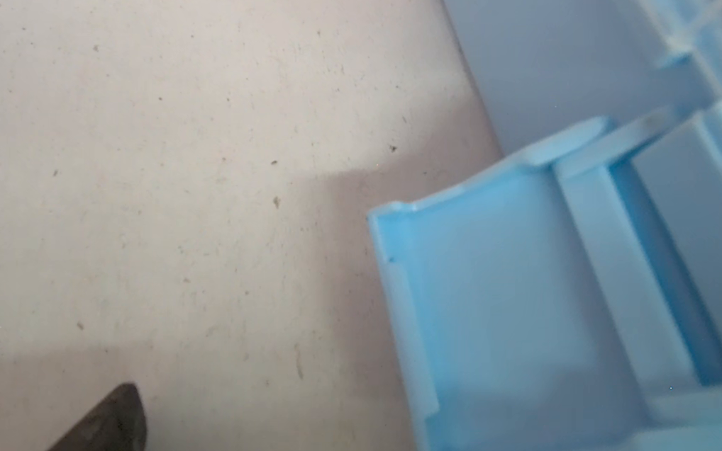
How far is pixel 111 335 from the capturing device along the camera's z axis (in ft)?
0.361

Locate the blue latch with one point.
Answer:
[498,316]

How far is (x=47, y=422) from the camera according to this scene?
0.104 metres

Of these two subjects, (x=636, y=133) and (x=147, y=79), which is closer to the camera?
(x=636, y=133)

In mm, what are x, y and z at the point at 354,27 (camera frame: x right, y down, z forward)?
(-2, -60, 145)

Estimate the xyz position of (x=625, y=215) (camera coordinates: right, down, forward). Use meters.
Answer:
(0.042, -0.002, 0.077)

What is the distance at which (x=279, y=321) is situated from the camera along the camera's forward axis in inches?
4.57

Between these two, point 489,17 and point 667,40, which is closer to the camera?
point 667,40

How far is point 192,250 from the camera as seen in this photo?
0.118m

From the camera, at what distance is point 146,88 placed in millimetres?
129

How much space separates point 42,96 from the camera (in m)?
0.124

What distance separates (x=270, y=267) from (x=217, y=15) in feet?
0.248

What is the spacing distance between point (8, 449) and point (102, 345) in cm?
2.3

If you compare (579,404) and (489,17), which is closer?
(579,404)

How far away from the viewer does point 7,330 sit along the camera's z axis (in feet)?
0.352

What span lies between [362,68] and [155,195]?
68mm

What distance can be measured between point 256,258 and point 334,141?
37 mm

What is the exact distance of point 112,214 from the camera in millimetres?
118
